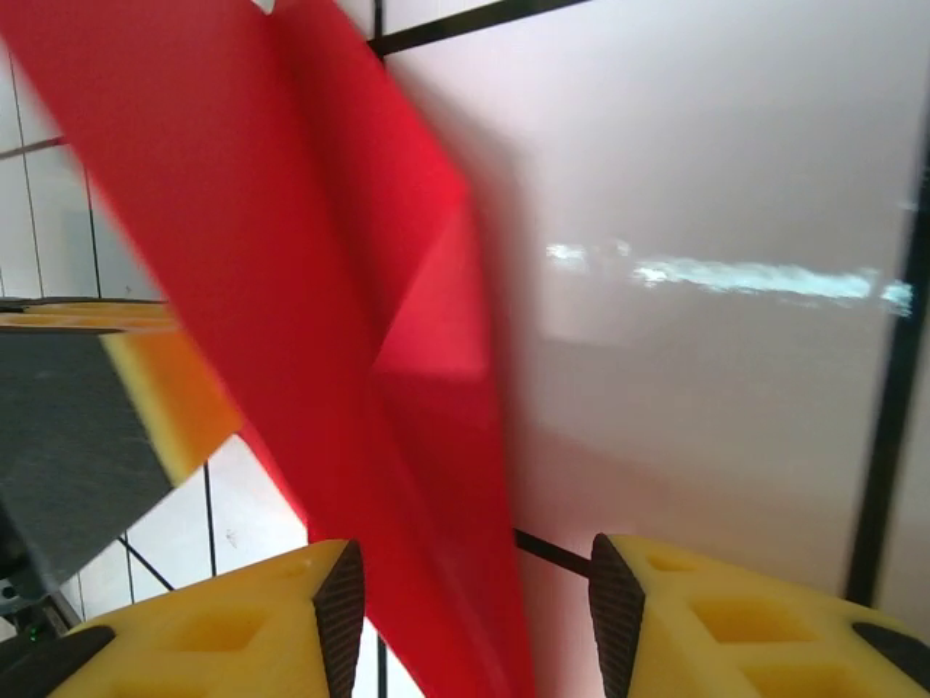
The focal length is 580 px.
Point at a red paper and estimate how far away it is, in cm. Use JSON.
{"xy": [375, 396], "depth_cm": 12.6}
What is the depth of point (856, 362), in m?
0.075
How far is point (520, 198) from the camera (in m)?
0.106
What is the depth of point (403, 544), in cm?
12.4
